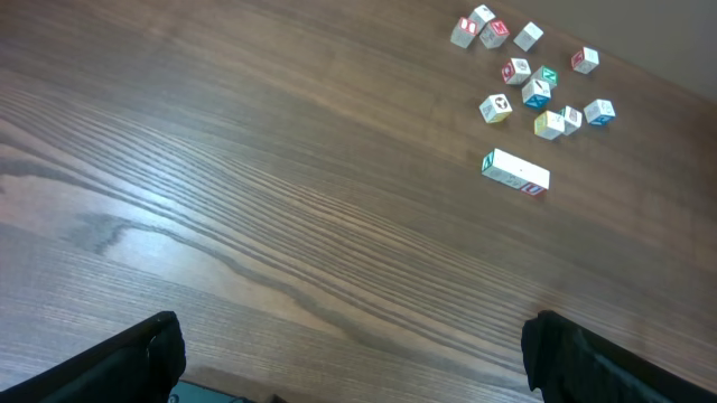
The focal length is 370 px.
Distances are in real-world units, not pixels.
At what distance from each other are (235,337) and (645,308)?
54.9 cm

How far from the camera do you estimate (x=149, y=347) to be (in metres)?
0.081

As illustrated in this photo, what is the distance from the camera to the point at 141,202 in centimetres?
39.1

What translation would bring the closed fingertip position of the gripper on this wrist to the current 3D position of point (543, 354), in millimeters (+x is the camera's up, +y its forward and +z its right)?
(-5, -3, 48)

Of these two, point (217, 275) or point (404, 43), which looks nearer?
point (217, 275)

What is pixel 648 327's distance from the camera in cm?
49.8

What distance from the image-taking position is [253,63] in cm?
49.0

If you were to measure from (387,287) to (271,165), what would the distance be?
20.1cm

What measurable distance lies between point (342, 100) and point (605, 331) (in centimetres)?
47.1

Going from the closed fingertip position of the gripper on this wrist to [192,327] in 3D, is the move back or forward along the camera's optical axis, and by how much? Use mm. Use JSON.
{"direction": "forward", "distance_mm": 266}

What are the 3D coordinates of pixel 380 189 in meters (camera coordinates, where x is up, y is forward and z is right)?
(0.016, 0.467, 0.025)

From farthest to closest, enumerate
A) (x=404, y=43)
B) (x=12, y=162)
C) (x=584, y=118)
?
1. (x=584, y=118)
2. (x=404, y=43)
3. (x=12, y=162)

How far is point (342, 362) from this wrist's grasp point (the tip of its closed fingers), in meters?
0.320

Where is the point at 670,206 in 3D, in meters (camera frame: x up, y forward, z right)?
(-0.007, 0.594, 0.512)

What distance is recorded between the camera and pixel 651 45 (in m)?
0.674

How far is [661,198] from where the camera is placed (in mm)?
594

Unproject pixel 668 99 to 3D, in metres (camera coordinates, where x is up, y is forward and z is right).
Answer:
(0.202, 0.701, 0.600)

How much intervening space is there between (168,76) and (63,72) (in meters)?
0.112

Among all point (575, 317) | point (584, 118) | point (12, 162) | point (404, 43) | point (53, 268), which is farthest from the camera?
point (584, 118)

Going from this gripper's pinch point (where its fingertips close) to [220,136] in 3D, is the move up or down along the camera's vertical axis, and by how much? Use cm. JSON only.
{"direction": "up", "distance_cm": 11.4}

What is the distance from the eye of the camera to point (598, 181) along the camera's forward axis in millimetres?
569

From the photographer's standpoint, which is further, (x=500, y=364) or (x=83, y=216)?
(x=500, y=364)

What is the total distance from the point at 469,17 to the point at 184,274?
1.932ft

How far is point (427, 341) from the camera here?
16.32 inches

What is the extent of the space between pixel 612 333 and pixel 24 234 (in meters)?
0.694

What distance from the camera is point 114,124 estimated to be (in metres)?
0.414

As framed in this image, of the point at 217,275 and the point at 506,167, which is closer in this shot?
the point at 217,275
